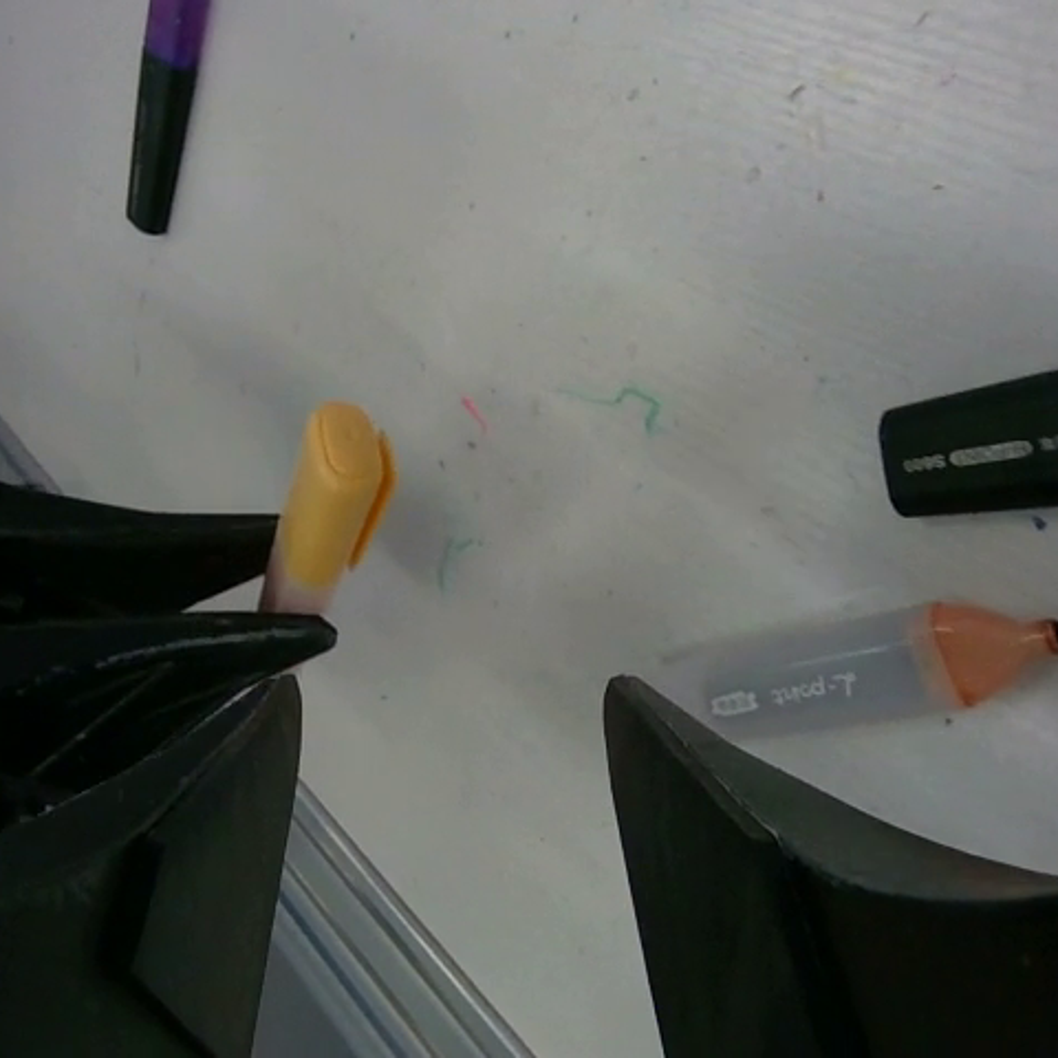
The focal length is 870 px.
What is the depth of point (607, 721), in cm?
14.7
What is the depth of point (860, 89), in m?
0.184
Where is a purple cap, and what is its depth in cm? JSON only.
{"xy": [166, 42], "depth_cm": 34.3}
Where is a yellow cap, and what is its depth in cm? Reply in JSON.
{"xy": [342, 486], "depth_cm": 17.3}
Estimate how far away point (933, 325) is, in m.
0.182
